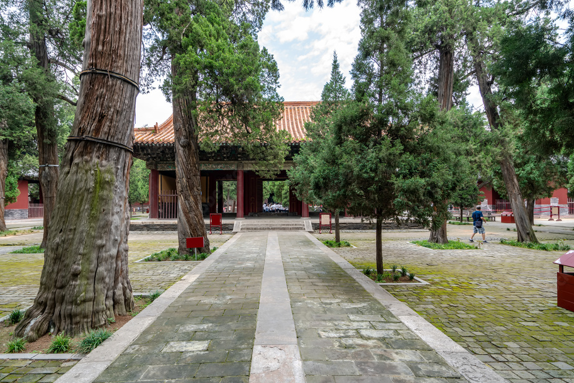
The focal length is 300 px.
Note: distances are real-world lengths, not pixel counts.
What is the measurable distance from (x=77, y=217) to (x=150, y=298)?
1732 mm

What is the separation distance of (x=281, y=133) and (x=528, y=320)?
239 inches

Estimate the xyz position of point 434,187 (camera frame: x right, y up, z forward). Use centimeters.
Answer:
(222, 6, 455)

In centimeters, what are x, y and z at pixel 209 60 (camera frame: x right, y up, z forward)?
(-151, 255, 569)

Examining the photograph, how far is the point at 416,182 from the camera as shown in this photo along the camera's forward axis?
4.35 m

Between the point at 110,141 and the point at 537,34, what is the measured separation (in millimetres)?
5127

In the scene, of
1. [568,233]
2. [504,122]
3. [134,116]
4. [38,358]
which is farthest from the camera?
[568,233]

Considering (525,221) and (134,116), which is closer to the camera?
(134,116)

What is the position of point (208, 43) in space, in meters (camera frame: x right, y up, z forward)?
(-1.57, 2.95, 5.84)

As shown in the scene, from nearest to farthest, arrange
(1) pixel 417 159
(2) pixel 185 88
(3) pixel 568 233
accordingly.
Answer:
(1) pixel 417 159 < (2) pixel 185 88 < (3) pixel 568 233

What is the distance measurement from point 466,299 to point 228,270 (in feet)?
13.6

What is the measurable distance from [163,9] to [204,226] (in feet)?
16.9

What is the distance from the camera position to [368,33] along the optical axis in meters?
5.32

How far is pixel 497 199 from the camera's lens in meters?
28.6

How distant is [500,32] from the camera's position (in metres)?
8.37

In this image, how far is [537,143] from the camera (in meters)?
4.39

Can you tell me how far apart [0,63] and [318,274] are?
1026cm

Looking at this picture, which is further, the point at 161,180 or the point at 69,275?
the point at 161,180

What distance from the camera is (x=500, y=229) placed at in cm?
1668

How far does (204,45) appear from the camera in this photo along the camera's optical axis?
608 centimetres

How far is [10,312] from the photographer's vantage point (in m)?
3.79

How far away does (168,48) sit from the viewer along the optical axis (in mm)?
6882

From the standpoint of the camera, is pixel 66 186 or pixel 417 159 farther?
pixel 417 159
